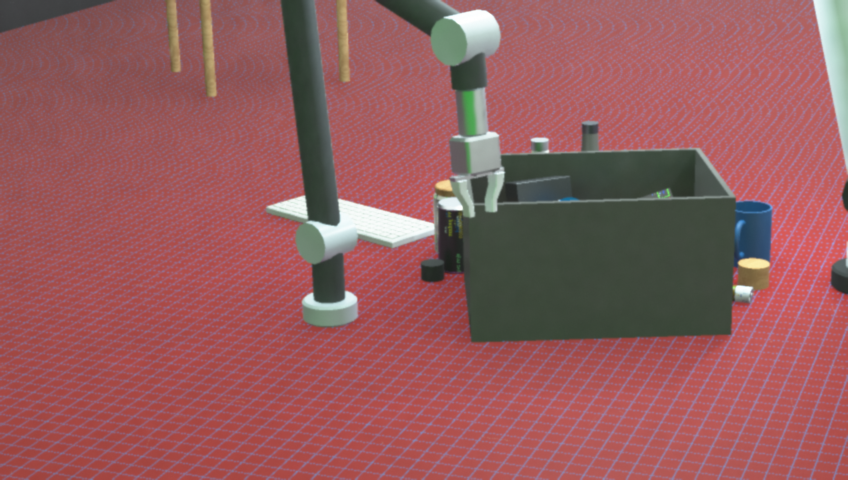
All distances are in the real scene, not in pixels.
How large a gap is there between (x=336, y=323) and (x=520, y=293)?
306 millimetres

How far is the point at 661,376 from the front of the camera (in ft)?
7.341

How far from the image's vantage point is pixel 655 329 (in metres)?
2.382

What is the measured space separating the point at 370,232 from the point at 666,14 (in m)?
2.576

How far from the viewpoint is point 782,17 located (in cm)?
506.5

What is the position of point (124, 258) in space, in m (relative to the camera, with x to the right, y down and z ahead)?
(-0.546, 0.034, 2.831)

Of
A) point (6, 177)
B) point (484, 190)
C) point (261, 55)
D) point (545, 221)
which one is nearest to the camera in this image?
point (545, 221)

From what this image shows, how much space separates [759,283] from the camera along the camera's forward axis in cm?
257.3

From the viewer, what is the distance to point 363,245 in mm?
2866

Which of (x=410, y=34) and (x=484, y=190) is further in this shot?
(x=410, y=34)

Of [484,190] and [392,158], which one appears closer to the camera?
[484,190]

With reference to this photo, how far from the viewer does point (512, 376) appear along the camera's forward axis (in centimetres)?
225.3

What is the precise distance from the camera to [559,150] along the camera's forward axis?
11.461ft

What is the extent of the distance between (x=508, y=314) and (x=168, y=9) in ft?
7.718

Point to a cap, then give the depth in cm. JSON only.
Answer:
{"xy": [432, 270], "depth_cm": 265.1}

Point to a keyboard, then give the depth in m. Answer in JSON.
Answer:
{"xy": [366, 222], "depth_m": 2.947}

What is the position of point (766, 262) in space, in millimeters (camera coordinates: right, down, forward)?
(572, 38, 2592)

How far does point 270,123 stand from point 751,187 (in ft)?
4.101

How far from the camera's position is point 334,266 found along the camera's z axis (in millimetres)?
2452
